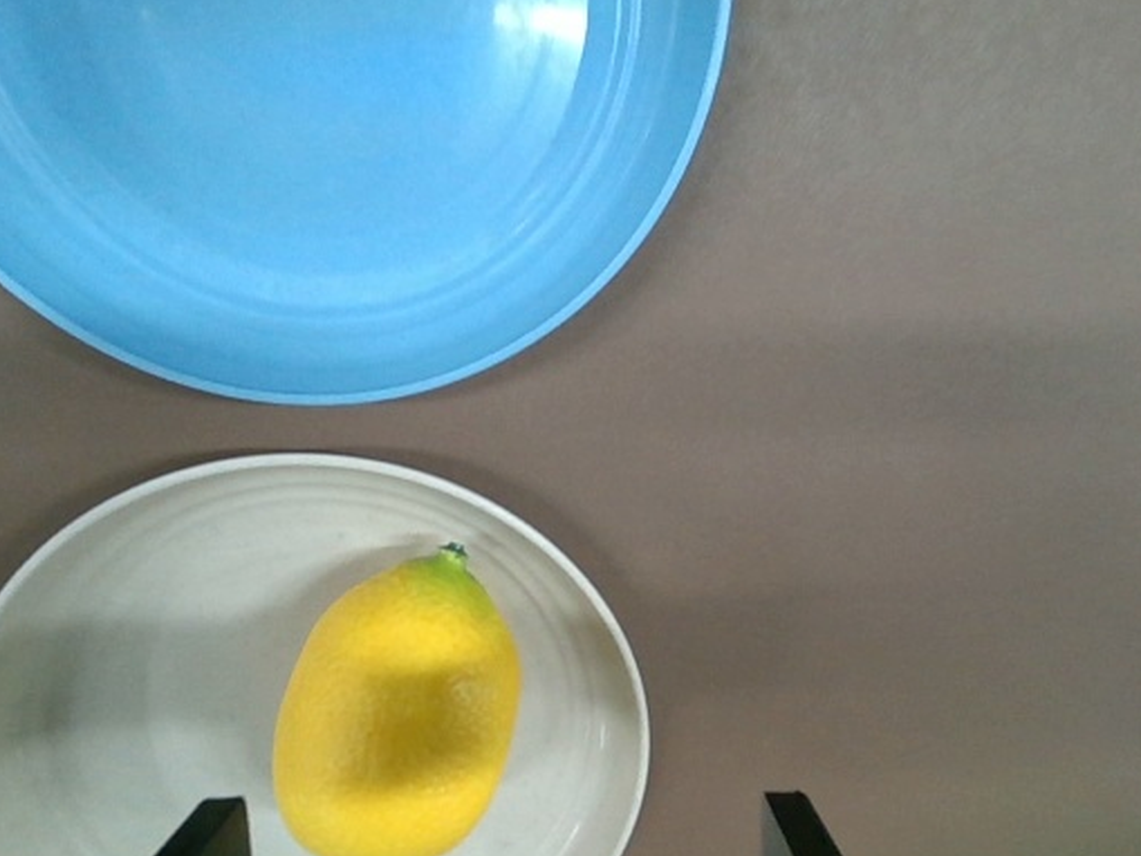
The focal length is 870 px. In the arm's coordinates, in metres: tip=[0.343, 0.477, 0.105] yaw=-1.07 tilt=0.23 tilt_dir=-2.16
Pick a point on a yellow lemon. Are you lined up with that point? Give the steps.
Yellow lemon: pixel (395, 713)
Where the gripper would land: (495, 652)
Error right in the picture ~ -0.024 m
Error up in the picture ~ -0.007 m
Picture right, in the arm's axes = (cos(yaw), sin(yaw)) = (cos(-1.07), sin(-1.07)) = (0.480, -0.877)
Picture up, in the arm's axes = (-sin(yaw), cos(yaw)) = (0.877, 0.480)
Move = error right * picture right + error up * picture up = -0.024 * (0.480, -0.877) + (-0.007) * (0.877, 0.480) = (-0.018, 0.018) m
Target = tip + move = (0.343, 0.477) + (-0.018, 0.018) = (0.325, 0.495) m
Distance to move = sqrt((-0.018)**2 + 0.018**2) = 0.025 m
Lined up (within 0.02 m)? 0.025 >= 0.02, so no
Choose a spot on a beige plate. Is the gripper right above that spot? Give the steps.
Beige plate: pixel (135, 646)
Where the gripper would land: (495, 652)
Error right in the picture ~ -0.102 m
Error up in the picture ~ -0.011 m
Picture right, in the arm's axes = (cos(yaw), sin(yaw)) = (cos(-1.07), sin(-1.07)) = (0.480, -0.877)
Picture up, in the arm's axes = (-sin(yaw), cos(yaw)) = (0.877, 0.480)
Move = error right * picture right + error up * picture up = -0.102 * (0.480, -0.877) + (-0.011) * (0.877, 0.480) = (-0.059, 0.084) m
Target = tip + move = (0.343, 0.477) + (-0.059, 0.084) = (0.284, 0.561) m
Distance to move = sqrt((-0.059)**2 + 0.084**2) = 0.103 m
Lined up (within 0.02 m)? 0.103 >= 0.02, so no
